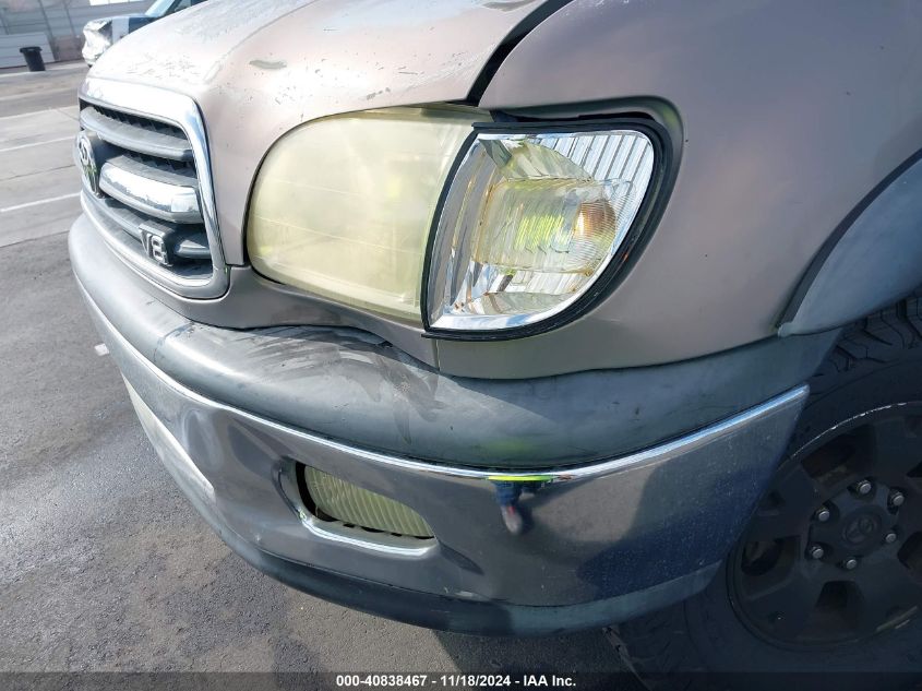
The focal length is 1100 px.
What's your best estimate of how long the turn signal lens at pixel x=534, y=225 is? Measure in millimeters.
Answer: about 295mm
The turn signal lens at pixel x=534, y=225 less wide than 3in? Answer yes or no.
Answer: no
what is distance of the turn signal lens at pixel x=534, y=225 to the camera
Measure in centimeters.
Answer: about 116.7cm
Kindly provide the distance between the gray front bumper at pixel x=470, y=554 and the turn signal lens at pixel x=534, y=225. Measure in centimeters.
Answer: about 36.6cm
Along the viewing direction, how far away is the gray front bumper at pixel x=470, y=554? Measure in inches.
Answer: about 47.7in
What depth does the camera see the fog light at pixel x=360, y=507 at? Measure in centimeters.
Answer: about 130.5cm
